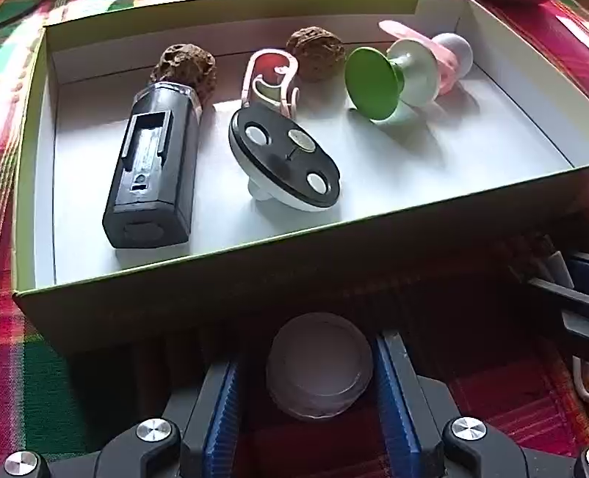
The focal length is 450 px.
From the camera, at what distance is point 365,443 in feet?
0.384

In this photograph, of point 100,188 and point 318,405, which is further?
point 100,188

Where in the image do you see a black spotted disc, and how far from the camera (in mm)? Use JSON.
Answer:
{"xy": [286, 160], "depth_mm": 149}

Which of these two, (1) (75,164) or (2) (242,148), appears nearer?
(2) (242,148)

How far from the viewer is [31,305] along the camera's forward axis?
0.095 metres

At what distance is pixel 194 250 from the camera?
146mm

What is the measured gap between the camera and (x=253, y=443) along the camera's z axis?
4.51 inches

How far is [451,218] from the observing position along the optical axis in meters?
0.134

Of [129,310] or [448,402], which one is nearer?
[448,402]

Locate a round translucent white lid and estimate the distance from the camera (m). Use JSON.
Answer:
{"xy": [319, 365], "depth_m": 0.115}

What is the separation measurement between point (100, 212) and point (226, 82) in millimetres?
92

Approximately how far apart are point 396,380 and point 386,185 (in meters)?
0.097

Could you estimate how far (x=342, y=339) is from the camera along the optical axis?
119 mm

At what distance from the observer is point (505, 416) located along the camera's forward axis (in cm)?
12.4

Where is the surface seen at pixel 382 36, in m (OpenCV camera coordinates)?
(0.051, -0.118, 0.241)

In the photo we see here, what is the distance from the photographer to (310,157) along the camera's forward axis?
0.160 metres

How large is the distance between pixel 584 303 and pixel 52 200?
0.185m

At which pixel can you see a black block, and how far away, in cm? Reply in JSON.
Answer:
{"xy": [154, 171], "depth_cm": 13.9}

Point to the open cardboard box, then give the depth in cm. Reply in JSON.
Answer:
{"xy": [235, 299], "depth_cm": 12.5}

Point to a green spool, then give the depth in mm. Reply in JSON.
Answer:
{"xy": [385, 83], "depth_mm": 180}

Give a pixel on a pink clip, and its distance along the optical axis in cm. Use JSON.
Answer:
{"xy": [272, 79], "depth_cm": 19.2}

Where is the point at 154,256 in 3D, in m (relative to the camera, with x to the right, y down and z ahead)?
(-0.045, 0.006, 0.142)

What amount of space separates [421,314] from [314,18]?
163 millimetres
